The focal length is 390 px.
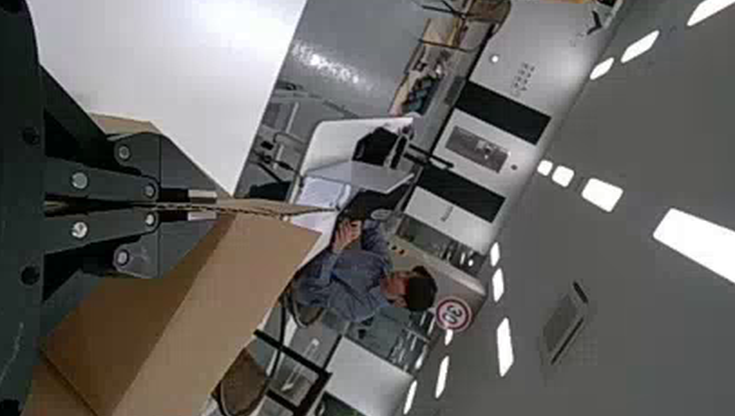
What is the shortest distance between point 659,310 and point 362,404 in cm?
956.6

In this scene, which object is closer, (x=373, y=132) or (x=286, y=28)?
(x=286, y=28)

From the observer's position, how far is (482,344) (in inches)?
253.54

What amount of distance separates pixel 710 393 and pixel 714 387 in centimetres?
3.4

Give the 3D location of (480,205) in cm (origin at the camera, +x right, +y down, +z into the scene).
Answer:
(291.8, -7.2, 1006.6)

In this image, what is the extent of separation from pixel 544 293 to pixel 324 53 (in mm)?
4063

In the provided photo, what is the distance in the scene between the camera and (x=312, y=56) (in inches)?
94.24

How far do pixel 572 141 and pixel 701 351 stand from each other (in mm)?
5828

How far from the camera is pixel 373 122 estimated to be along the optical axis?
4.893ft

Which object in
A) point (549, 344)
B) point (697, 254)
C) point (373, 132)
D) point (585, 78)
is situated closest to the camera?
point (373, 132)

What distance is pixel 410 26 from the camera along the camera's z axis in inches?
145.20

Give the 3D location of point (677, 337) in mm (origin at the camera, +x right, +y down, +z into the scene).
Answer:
(1934, 808, 2396)

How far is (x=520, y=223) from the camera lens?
26.684 ft

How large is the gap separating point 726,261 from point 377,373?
390.17 inches

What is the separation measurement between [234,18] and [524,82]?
9.73 meters

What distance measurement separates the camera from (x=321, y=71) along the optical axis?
2.58m

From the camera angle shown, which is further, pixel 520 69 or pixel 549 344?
pixel 520 69

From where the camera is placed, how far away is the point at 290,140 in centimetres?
119.2

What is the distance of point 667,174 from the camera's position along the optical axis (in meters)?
3.45

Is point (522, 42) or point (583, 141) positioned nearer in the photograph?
point (583, 141)

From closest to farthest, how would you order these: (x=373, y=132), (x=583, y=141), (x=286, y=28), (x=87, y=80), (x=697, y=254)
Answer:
(x=87, y=80), (x=286, y=28), (x=373, y=132), (x=697, y=254), (x=583, y=141)

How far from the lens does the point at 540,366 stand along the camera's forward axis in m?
4.01

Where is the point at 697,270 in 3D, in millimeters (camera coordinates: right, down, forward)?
(2159, 409, 2507)
